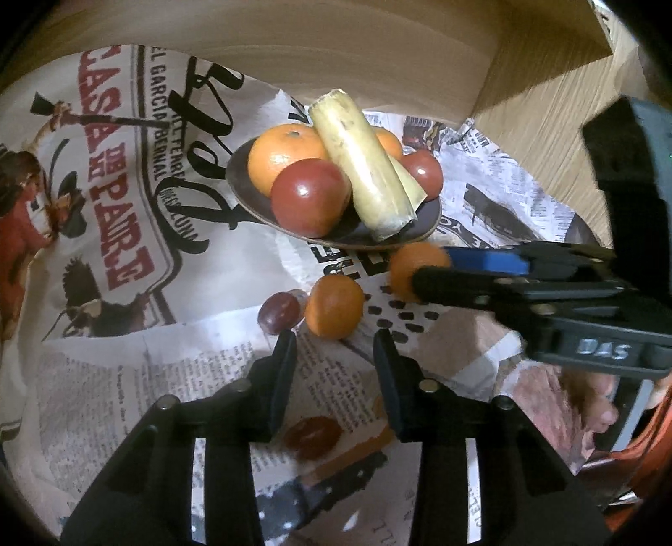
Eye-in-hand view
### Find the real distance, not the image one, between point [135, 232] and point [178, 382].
5 in

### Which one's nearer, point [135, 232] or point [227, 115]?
Point [135, 232]

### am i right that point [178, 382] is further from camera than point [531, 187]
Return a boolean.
False

